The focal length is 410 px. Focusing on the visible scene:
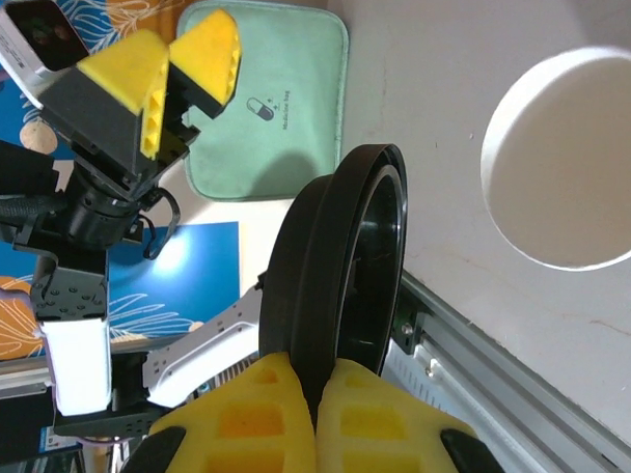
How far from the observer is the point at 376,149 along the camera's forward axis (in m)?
0.120

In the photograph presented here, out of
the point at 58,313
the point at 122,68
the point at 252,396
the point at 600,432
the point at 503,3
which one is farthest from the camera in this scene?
the point at 58,313

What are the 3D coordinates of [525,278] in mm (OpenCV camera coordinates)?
(165, 33, 320)

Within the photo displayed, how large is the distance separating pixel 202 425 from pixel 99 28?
69.3 centimetres

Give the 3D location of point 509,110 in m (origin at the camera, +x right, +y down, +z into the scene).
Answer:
(0.152, -0.099, 0.322)

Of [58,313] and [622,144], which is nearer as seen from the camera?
[622,144]

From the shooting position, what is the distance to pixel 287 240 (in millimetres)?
111

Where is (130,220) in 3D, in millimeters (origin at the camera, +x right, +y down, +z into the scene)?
(-150, -13, 327)

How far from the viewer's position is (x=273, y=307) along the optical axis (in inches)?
4.09

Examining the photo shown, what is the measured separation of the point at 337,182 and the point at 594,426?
29.0 cm

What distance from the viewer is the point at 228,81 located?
0.300 m

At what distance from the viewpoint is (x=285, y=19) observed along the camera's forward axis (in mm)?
512

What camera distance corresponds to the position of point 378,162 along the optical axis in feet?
0.391

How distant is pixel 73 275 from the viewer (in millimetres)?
325

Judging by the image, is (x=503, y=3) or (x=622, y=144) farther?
(x=503, y=3)

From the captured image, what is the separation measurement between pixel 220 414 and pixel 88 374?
44.5 cm

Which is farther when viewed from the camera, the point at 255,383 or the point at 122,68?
the point at 122,68

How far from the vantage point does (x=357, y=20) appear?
53.6 cm

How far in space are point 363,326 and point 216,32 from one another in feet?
0.728

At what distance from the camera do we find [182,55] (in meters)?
0.289

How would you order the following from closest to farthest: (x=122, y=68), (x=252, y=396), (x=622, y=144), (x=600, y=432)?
(x=252, y=396) → (x=122, y=68) → (x=622, y=144) → (x=600, y=432)

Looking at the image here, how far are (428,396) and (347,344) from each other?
0.318 metres

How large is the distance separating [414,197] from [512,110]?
15.0 cm
